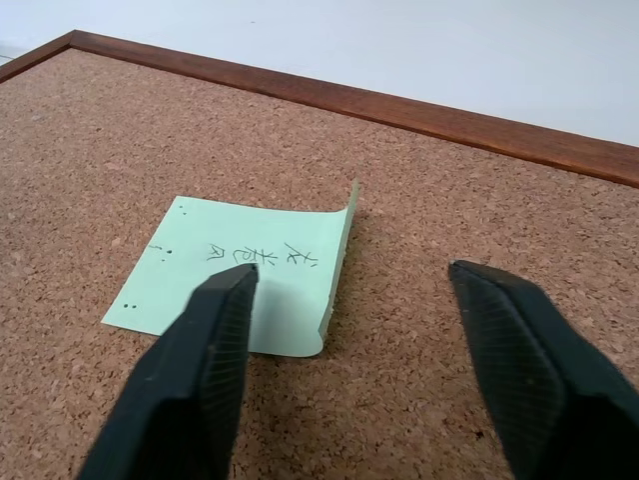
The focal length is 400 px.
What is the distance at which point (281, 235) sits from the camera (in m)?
0.126

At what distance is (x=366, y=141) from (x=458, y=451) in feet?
0.361

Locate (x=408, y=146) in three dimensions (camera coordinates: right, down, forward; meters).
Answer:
(0.036, -0.036, 0.148)

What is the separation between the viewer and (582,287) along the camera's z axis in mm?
101

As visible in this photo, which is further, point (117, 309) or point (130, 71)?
point (130, 71)

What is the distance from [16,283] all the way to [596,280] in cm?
17.3

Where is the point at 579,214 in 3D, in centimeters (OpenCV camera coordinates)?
(8.0, -0.8, 11.7)

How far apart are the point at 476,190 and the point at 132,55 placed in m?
0.216

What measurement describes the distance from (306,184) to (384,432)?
0.279 ft

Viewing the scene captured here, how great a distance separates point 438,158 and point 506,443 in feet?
0.314

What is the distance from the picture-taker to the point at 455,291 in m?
0.100

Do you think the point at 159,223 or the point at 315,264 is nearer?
the point at 315,264

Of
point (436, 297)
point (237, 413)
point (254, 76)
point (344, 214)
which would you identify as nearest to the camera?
point (237, 413)

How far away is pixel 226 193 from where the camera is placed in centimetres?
14.3

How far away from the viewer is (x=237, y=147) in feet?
0.527

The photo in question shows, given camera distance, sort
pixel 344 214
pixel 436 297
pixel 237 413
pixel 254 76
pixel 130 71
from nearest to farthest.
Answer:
pixel 237 413 < pixel 436 297 < pixel 344 214 < pixel 254 76 < pixel 130 71

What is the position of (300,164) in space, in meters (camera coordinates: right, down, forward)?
(-0.005, -0.029, 0.148)

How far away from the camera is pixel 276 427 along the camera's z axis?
88 mm

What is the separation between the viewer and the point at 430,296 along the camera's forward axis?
0.105 meters

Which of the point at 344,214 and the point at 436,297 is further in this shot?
the point at 344,214

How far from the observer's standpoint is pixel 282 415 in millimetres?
90

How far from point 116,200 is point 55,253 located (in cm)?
2.8

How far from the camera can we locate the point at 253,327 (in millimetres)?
105
